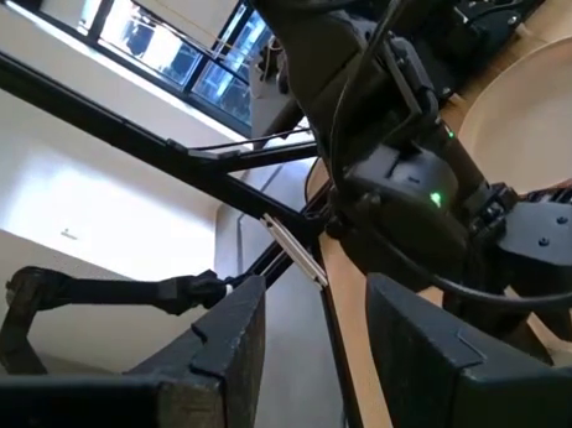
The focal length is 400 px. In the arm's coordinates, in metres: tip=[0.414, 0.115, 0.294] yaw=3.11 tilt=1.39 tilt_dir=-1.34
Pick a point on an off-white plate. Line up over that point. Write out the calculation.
Off-white plate: at (568, 98)
Where the gripper would land: right of the image
Gap right in the image ≈ 0.104 m (as if seen from straight overhead; perspective puts the point's pixel left of the landing spot)
Gap up in the image ≈ 0.330 m
Image right, in the arm's axes = (cos(yaw), sin(yaw)) = (cos(3.11), sin(3.11)) = (-1.000, 0.032)
Image up, in the arm's axes = (-sin(yaw), cos(yaw)) = (-0.032, -1.000)
Move = gap right × image right + gap up × image up = 0.104 × (-1.000, 0.032) + 0.330 × (-0.032, -1.000) = (-0.115, -0.327) m
New position = tip + move = (0.414, 0.115) + (-0.115, -0.327) = (0.299, -0.212) m
Distance to move = √((-0.115)² + (-0.327)²) = 0.347 m
Lined up before the move (within 0.02 m)? 0.347 ≥ 0.02, so no
